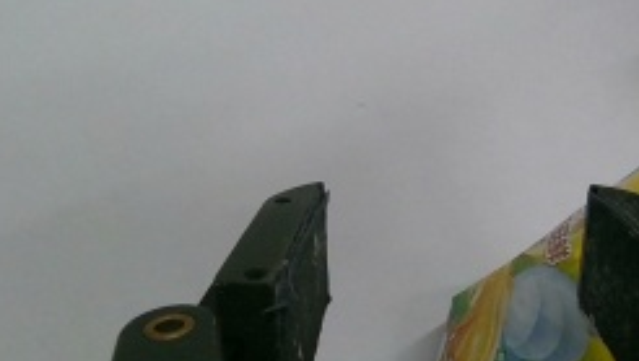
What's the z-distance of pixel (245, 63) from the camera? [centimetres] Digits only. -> 25.1
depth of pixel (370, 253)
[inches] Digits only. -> 8.5
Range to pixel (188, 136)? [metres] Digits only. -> 0.225
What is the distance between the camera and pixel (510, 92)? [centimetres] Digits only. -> 28.6
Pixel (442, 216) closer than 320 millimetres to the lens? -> yes
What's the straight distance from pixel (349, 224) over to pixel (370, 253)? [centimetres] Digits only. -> 1.4
